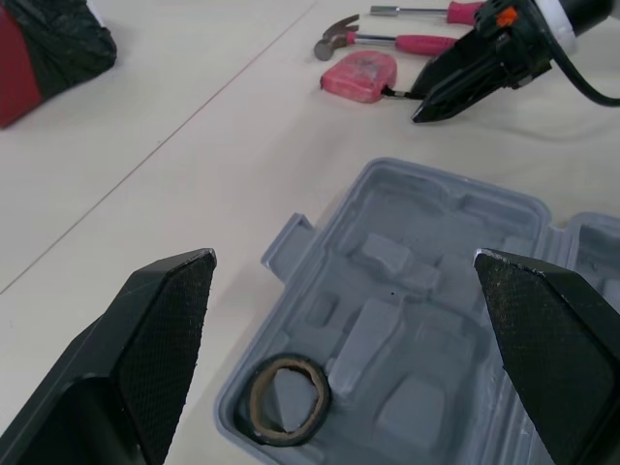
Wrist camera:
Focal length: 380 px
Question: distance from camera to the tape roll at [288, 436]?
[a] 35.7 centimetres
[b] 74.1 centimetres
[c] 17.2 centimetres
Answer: [c] 17.2 centimetres

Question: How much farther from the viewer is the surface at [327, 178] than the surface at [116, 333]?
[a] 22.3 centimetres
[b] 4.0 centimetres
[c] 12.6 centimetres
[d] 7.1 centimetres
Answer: [a] 22.3 centimetres

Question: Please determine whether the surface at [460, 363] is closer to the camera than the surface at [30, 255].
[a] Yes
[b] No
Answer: [a] Yes

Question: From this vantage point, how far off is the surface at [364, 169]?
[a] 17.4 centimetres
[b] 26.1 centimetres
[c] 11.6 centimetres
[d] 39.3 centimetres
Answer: [b] 26.1 centimetres

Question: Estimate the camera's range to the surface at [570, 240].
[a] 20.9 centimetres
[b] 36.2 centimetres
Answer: [a] 20.9 centimetres

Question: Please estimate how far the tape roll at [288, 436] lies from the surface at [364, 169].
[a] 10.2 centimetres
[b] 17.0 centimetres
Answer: [b] 17.0 centimetres

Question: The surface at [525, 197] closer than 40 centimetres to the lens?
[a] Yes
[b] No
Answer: [a] Yes

